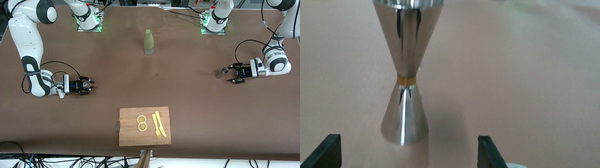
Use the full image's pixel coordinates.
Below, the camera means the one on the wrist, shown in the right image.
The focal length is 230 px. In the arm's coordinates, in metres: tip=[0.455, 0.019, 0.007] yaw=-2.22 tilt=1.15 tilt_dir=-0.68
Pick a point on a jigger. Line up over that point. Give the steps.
Jigger: pixel (406, 79)
Going straight down, the gripper lands at: (410, 156)
Offset right in the image ≈ -0.006 m
Offset up in the image ≈ 0.027 m
Image right, in the arm's axes = (cos(yaw), sin(yaw)) = (cos(-2.22), sin(-2.22)) = (-0.605, -0.797)
Image up, in the arm's axes = (-sin(yaw), cos(yaw)) = (0.797, -0.605)
Move = offset right * image right + offset up * image up = -0.006 * (-0.605, -0.797) + 0.027 * (0.797, -0.605) = (0.025, -0.012) m
New position = tip + move = (0.455, 0.019) + (0.025, -0.012) = (0.480, 0.007) m
Distance to move = sqrt(0.025^2 + (-0.012)^2) = 0.028 m
Lined up already (within 0.02 m)? 0.028 >= 0.02, so no
